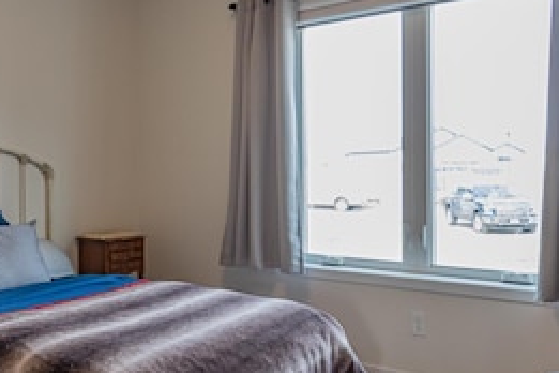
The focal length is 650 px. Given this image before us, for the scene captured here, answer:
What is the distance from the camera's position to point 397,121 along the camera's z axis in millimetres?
3627

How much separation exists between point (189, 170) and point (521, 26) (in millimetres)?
2223

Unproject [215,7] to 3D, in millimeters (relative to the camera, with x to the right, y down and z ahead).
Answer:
(-431, -1168, 4230)

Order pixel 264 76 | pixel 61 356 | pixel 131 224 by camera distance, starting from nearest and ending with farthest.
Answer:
1. pixel 61 356
2. pixel 264 76
3. pixel 131 224

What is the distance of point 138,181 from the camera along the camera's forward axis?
4.70 metres

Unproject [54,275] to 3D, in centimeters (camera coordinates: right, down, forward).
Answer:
(-130, 51, 366)

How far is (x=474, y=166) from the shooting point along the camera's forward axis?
11.1 feet

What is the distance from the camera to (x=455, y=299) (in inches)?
134

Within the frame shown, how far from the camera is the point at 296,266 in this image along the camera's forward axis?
380 centimetres

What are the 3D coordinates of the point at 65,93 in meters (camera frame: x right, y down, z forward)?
(-1.42, -0.62, 4.19)

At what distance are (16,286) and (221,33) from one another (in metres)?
2.04

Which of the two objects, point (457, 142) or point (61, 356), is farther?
point (457, 142)

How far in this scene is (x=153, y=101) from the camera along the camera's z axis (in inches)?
181

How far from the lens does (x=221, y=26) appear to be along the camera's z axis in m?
4.20

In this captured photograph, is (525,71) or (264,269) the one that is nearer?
(525,71)

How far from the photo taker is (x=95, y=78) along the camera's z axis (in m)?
4.38

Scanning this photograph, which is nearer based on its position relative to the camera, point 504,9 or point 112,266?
point 504,9

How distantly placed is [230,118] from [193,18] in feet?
2.50

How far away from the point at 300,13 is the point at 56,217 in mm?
2015

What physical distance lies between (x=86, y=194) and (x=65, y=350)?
93.7 inches

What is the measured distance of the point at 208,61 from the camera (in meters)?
4.28

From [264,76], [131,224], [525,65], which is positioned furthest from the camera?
[131,224]

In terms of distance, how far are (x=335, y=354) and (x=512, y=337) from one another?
985mm
